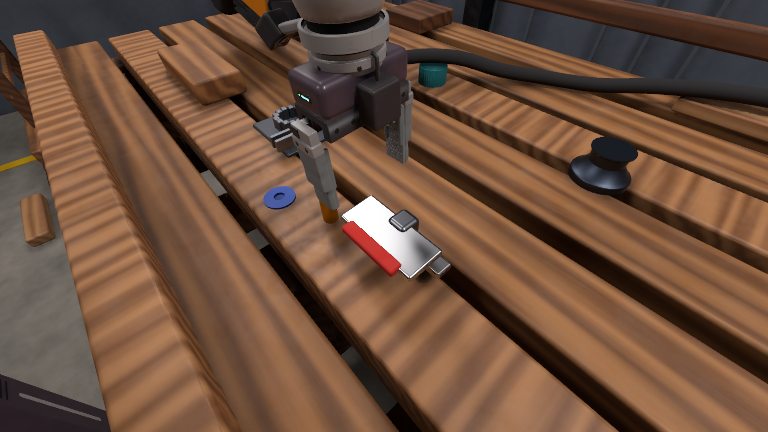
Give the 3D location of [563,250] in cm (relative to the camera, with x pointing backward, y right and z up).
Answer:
(-52.5, 29.8, -5.7)

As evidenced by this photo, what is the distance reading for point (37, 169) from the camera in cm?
206.1

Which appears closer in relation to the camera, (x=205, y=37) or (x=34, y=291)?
(x=205, y=37)

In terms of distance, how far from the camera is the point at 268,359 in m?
0.38

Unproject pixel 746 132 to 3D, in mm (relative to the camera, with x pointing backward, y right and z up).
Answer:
(-670, 768, 177)

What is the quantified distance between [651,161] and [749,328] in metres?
0.34

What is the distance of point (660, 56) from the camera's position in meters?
1.45

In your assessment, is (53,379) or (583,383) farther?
(53,379)

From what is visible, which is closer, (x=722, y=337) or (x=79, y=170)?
(x=722, y=337)

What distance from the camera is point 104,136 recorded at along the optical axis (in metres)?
0.71

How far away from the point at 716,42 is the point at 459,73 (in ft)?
2.02

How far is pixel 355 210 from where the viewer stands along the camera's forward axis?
44.6cm

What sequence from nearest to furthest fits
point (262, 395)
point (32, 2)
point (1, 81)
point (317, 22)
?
point (317, 22)
point (262, 395)
point (1, 81)
point (32, 2)

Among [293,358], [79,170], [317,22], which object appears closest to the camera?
[317,22]

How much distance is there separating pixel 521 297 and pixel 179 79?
0.97m

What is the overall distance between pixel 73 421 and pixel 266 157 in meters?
0.64

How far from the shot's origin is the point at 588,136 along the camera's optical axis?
26.87 inches

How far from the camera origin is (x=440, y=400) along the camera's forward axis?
13.57 inches

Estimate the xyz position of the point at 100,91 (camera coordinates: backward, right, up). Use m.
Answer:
(-0.855, -0.766, 0.336)

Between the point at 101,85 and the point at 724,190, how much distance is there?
1462 mm

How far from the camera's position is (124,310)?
0.36 metres

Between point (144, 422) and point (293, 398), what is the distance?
13.3 centimetres

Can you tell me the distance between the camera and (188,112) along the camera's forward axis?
773 millimetres
